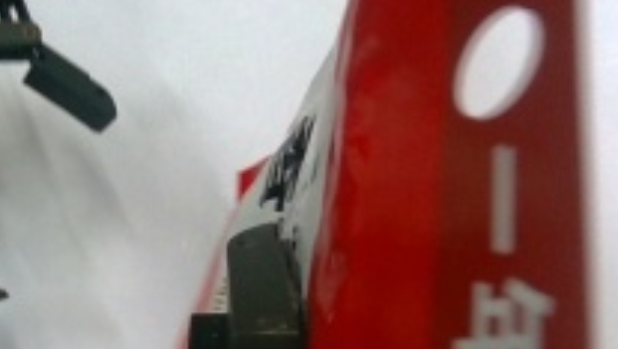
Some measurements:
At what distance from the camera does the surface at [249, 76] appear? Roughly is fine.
347 millimeters
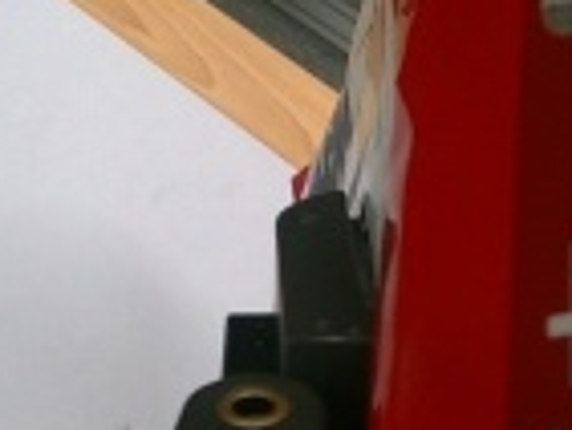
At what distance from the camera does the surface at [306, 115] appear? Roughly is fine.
432 millimeters
